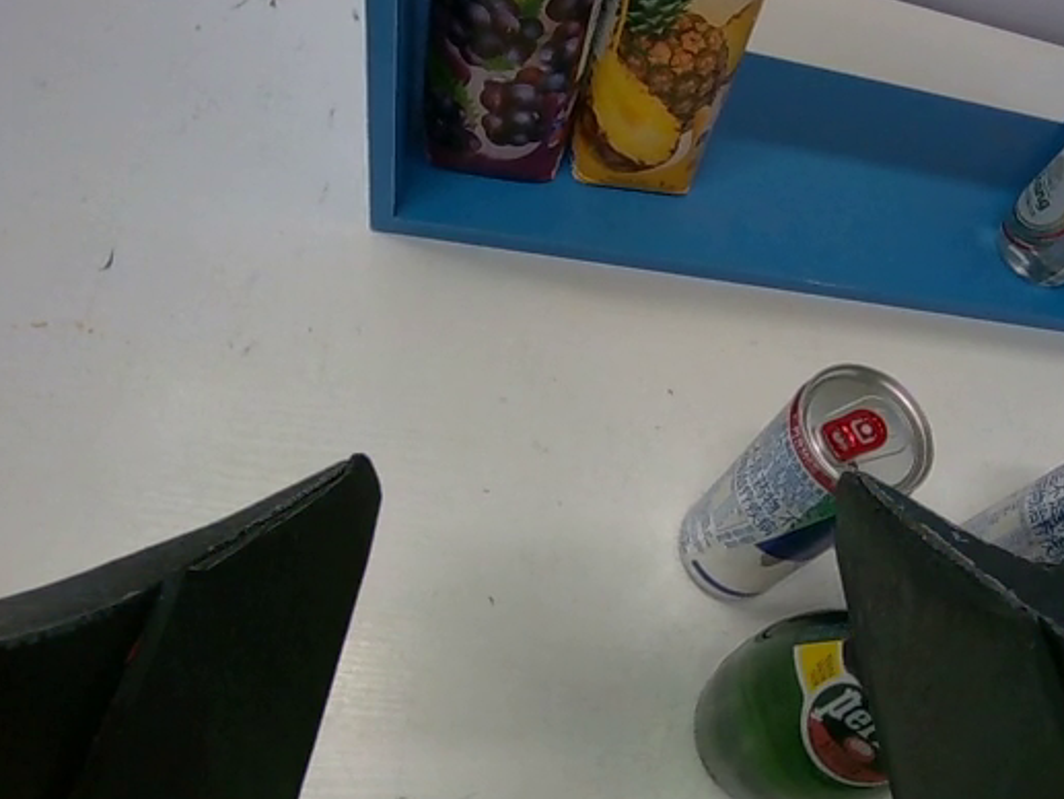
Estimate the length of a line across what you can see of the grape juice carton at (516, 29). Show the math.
True span ≈ 7.1 cm
Endpoints: (431, 20), (586, 37)
Apparent span = √((586 - 431)² + (37 - 20)²) = 156 px
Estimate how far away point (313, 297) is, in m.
0.397
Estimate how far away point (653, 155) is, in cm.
44.0
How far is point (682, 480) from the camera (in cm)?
40.1
